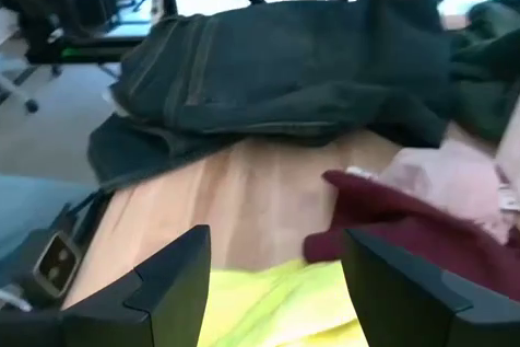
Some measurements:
Suppose you drive the end effector forward by 6.8 centimetres. Would you still come up short of the yellow shirt at [269, 311]?
a: Yes b: No
a: Yes
Report the yellow shirt at [269, 311]'s offset above or below the gripper's aim line in the end effector's frame.
a: down: 11 centimetres b: up: 11 centimetres
a: down: 11 centimetres
